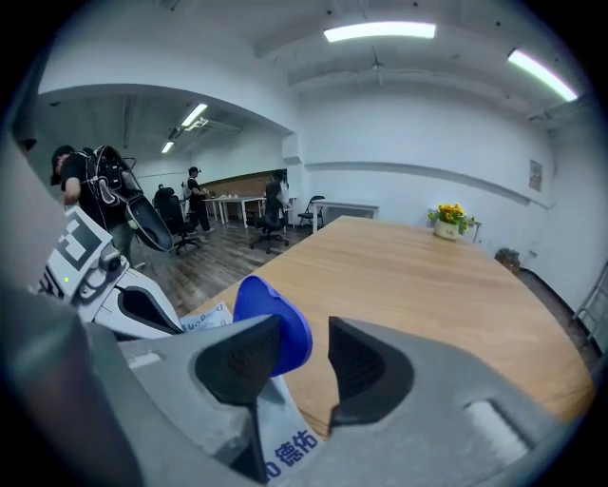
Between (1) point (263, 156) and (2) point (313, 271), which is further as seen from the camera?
(1) point (263, 156)

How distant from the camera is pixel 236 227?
3.385 metres

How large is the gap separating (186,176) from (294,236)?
543.3 centimetres

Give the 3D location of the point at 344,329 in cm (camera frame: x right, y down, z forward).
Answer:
(2.4, 5.6, 8.4)

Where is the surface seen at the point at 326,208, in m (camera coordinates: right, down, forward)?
(0.415, -0.767, 3.011)

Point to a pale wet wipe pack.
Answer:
(284,439)

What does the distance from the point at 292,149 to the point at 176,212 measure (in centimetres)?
250.0

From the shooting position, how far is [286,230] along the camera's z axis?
10.247 ft

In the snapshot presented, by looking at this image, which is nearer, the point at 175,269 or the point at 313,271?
the point at 313,271

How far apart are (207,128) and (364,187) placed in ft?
13.886

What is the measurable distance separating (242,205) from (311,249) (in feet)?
10.766

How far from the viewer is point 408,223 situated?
235.8 centimetres

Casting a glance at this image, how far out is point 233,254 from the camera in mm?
2035

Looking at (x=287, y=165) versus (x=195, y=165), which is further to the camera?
(x=195, y=165)

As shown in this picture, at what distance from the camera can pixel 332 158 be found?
2497 mm

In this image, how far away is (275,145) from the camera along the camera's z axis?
2.920 meters

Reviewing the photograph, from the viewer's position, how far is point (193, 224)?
2.093 metres

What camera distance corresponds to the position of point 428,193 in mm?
2018
